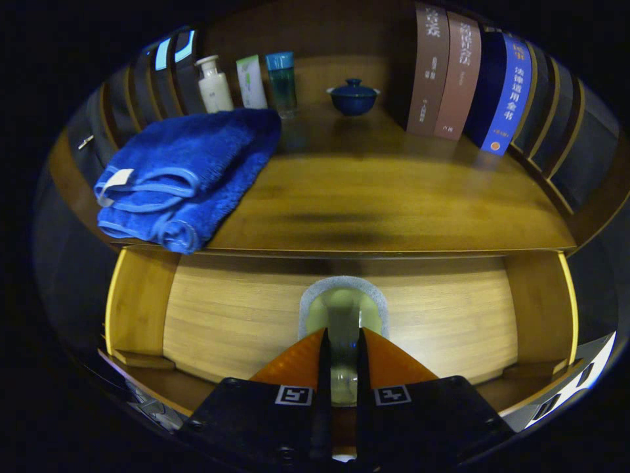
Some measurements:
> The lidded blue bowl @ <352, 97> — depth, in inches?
around 9in
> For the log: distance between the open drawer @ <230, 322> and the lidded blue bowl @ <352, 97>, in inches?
around 14in
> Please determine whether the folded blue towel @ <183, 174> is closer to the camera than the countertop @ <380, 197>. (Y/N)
Y
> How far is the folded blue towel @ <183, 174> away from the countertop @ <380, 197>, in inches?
around 6in
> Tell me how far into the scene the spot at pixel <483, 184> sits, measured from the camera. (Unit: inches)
around 6in
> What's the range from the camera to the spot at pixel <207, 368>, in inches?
around 8in
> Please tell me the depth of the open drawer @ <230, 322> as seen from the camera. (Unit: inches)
around 9in
